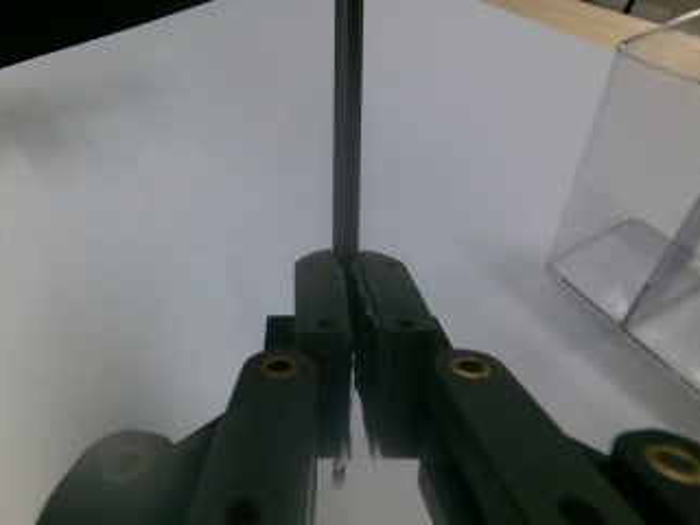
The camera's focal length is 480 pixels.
Depth of the spot at pixel (589, 333) from the viewer (m)? Round it.

0.20

What's the camera depth reading for the box @ (681, 239) (m)? Round it.

0.16

How far from the spot at pixel (407, 399) is the box @ (681, 239) (m)? Round it.

0.13

Is the spot at pixel (576, 125) nearer than 0.1 m to the camera or not? (yes/no)

No

Estimate the camera's range to the spot at pixel (383, 434). Measure in m. Round it.

0.08

Work out how far the spot at pixel (252, 237) is from the camera's viewpoint. Measure in m. Round it.

0.25

Find the depth of the spot at pixel (407, 399). Measure in m. Round it.

0.08

How far are the spot at pixel (576, 125) and the spot at pixel (589, 333) from each other (m)? Round it.

0.15

